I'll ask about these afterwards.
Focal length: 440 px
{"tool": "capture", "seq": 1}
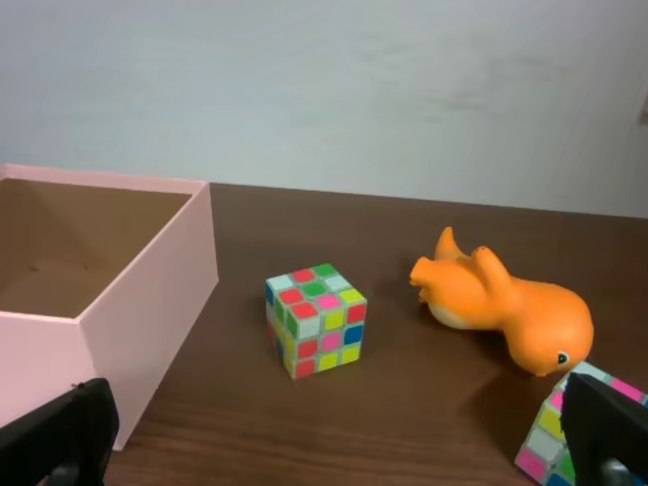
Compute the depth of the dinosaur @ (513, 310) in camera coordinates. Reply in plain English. 0.323 m from the camera.
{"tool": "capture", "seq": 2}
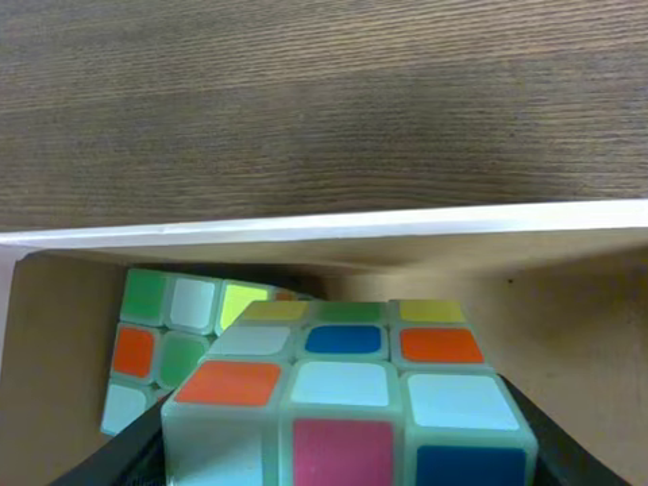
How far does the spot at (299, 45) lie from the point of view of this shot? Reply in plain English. Looks like 0.218 m.
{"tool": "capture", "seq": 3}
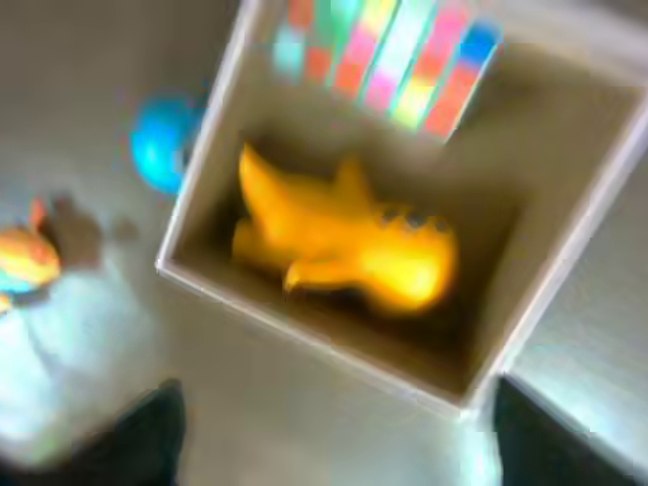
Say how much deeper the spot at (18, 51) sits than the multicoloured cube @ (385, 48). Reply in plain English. Estimated 0.096 m.
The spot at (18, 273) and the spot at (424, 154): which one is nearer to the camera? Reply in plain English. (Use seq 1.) The spot at (18, 273), by the look of it.
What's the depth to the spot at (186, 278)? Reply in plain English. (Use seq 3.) 0.238 m.
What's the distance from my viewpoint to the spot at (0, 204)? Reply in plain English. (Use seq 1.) It's roughly 0.383 m from the lens.
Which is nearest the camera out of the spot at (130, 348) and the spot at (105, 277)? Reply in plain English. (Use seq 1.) That would be the spot at (130, 348).
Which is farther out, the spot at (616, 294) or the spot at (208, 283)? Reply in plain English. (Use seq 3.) The spot at (616, 294).
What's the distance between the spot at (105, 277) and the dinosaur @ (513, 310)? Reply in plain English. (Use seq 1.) About 0.358 m, straight-line.
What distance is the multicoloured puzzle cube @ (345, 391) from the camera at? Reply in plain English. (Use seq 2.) The multicoloured puzzle cube @ (345, 391) sits about 0.072 m away.
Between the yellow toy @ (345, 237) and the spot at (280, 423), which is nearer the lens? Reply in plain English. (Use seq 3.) The yellow toy @ (345, 237), I think.
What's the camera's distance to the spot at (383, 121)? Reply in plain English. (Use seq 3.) I'd estimate 0.295 m.
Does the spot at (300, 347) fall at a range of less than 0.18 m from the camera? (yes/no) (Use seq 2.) Yes.
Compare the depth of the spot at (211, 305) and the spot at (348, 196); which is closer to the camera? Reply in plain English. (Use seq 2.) Closer: the spot at (211, 305)
